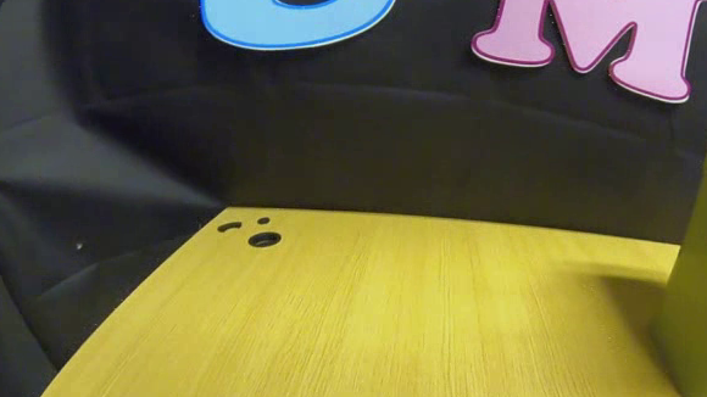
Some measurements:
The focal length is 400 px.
* **the surface at (124, 385) depth from viewpoint:** 0.304 m.
* **Euclidean the surface at (301, 171)–the surface at (595, 174):** 0.503 m.
* **shallower of the surface at (640, 336) and the surface at (595, 174):** The surface at (640, 336).
* **Distance (the surface at (139, 88), the surface at (511, 10)):** 0.602 m.
* **distance camera to the surface at (694, 313):** 0.278 m.
* **the surface at (139, 88) farther than the surface at (511, 10) by:** 0.141 m.
* **camera range to the surface at (301, 171):** 0.686 m.
